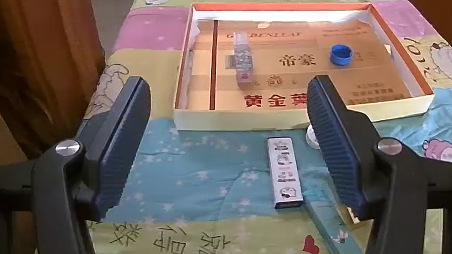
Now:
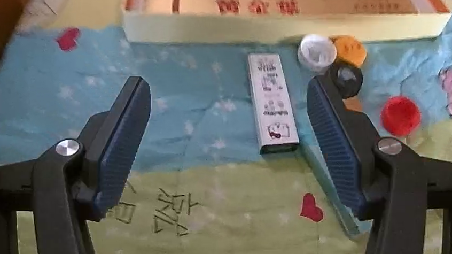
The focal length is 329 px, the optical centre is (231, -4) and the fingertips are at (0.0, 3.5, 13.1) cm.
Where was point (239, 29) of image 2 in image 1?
[261, 119]
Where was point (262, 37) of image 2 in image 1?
[278, 124]
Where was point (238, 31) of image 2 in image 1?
[260, 121]
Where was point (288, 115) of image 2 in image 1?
[295, 181]
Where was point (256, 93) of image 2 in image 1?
[273, 166]
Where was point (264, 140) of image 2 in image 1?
[277, 199]
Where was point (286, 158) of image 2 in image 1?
[293, 211]
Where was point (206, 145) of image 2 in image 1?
[235, 203]
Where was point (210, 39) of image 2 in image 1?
[238, 128]
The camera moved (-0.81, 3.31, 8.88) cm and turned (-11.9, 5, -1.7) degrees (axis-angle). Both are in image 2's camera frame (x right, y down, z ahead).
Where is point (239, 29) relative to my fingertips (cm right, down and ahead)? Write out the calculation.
Same point in image 1: (261, 119)
Lens distortion: too large to triangulate
Depth ≈ 25.3 cm
Right of the camera = (x − centre x) × depth ÷ focal length = (239 − 231) × 25.3 ÷ 329 = 0.6 cm
Down from the camera = (y − centre y) × depth ÷ focal length = (29 − (-4)) × 25.3 ÷ 329 = 2.5 cm
From the fingertips = (right, down, depth) − fingertips = (0.6, 2.5, 25.3) − (0.0, 3.5, 13.1) = (0.6, -1.0, 12.2) cm
Between the fingers? no
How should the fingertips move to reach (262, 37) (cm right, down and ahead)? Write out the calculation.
Same point in image 1: (278, 124)
Lens distortion: too large to triangulate
Depth ≈ 26.0 cm
Right of the camera = (x − centre x) × depth ÷ focal length = (262 − 231) × 26.0 ÷ 329 = 2.4 cm
Down from the camera = (y − centre y) × depth ÷ focal length = (37 − (-4)) × 26.0 ÷ 329 = 3.2 cm
From the fingertips = (right, down, depth) − fingertips = (2.4, 3.2, 26.0) − (0.0, 3.5, 13.1) = (2.4, -0.3, 12.9) cm
Between the fingers? no
